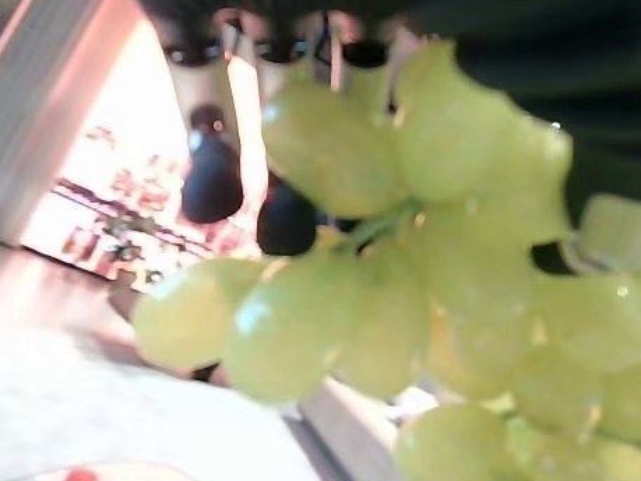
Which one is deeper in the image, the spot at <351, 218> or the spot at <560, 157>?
the spot at <351, 218>
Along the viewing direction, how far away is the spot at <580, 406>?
approx. 10.5 cm
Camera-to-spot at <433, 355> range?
approx. 10.8 cm
